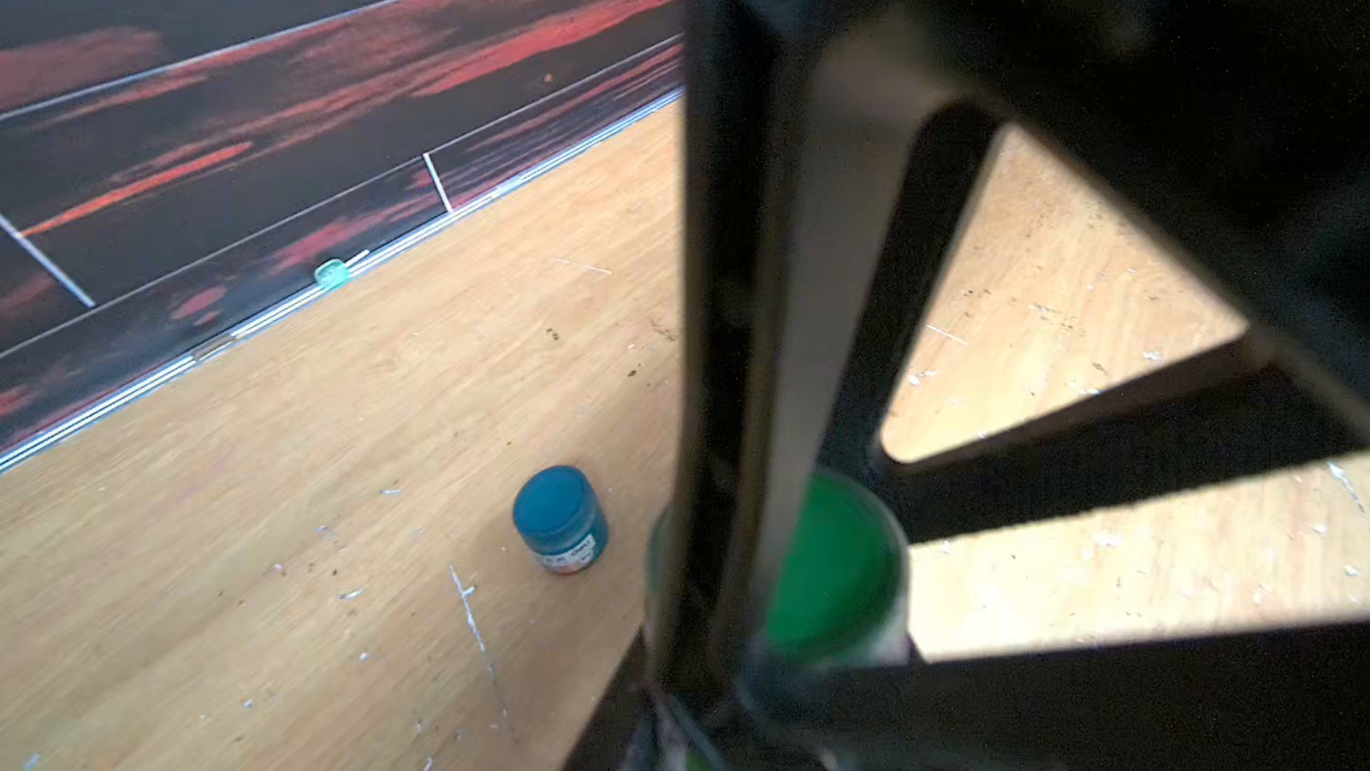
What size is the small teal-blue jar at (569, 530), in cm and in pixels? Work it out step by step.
Real span: about 4.4 cm
Edges: (533, 476), (591, 563)
Span in pixels = sqrt((591 - 533)^2 + (563 - 476)^2) = 105 px
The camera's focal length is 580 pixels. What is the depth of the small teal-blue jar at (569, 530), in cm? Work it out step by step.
Depth = focal length * real span / span in pixels = 580 * 4.4 / 105 = 24.3 cm
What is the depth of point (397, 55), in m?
0.43
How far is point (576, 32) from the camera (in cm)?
53.8
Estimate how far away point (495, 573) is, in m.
0.26
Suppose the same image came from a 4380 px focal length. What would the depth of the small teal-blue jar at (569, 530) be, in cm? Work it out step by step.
Depth = focal length * real span / span in pixels = 4380 * 4.4 / 105 = 183.5 cm
